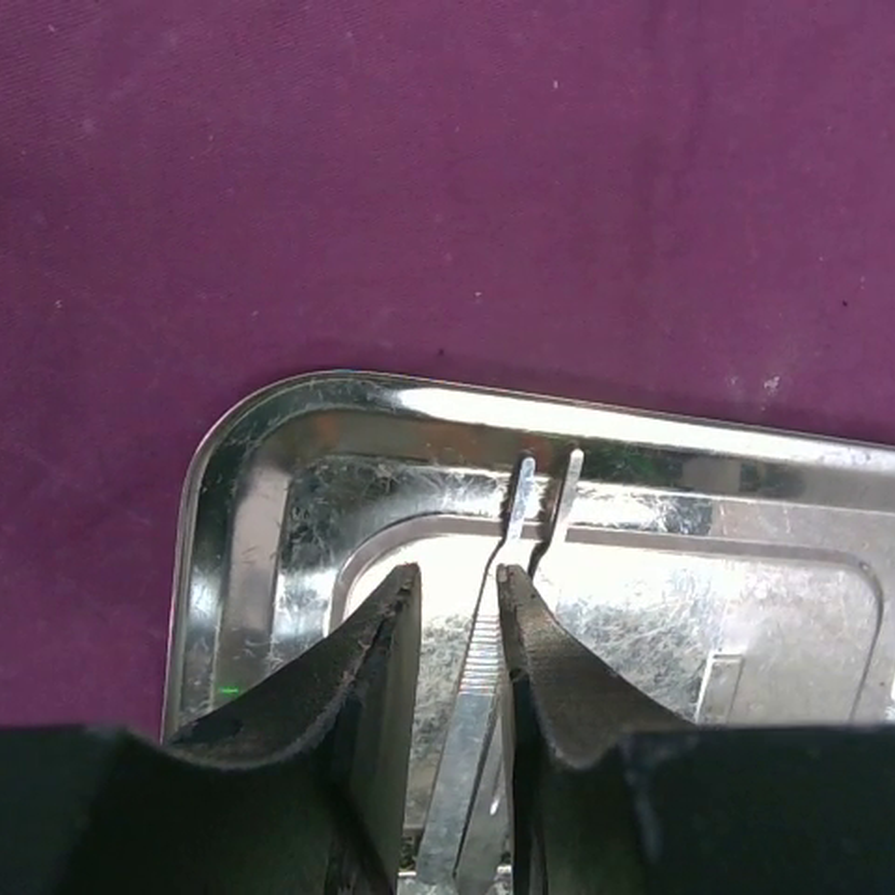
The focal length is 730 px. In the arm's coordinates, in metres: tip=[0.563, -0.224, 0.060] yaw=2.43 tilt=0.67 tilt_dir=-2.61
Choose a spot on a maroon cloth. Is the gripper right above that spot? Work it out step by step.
Maroon cloth: pixel (776, 213)
Where the gripper would land: (429, 521)
Gap right in the picture ≈ 0.094 m
Gap up in the picture ≈ 0.078 m
Picture right, in the arm's axes = (cos(yaw), sin(yaw)) = (cos(2.43), sin(2.43)) = (-0.757, 0.653)
Picture up, in the arm's axes = (-sin(yaw), cos(yaw)) = (-0.653, -0.757)
Move = gap right × picture right + gap up × picture up = 0.094 × (-0.757, 0.653) + 0.078 × (-0.653, -0.757) = (-0.122, 0.002) m
New position = tip + move = (0.563, -0.224) + (-0.122, 0.002) = (0.441, -0.222) m
Length of the move = √((-0.122)² + 0.002²) = 0.122 m
Lined up (within 0.02 m)? 0.122 ≥ 0.02, so no
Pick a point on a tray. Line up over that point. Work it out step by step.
Tray: pixel (763, 577)
Where the gripper would land: (429, 521)
Gap right in the picture ≈ 0.099 m
Gap up in the picture ≈ -0.024 m
Picture right, in the arm's axes = (cos(yaw), sin(yaw)) = (cos(2.43), sin(2.43)) = (-0.757, 0.653)
Picture up, in the arm's axes = (-sin(yaw), cos(yaw)) = (-0.653, -0.757)
Move = gap right × picture right + gap up × picture up = 0.099 × (-0.757, 0.653) + (-0.024) × (-0.653, -0.757) = (-0.059, 0.083) m
New position = tip + move = (0.563, -0.224) + (-0.059, 0.083) = (0.504, -0.141) m
Length of the move = √((-0.059)² + 0.083²) = 0.102 m
Lined up before moving (within 0.02 m)? 0.102 ≥ 0.02, so no
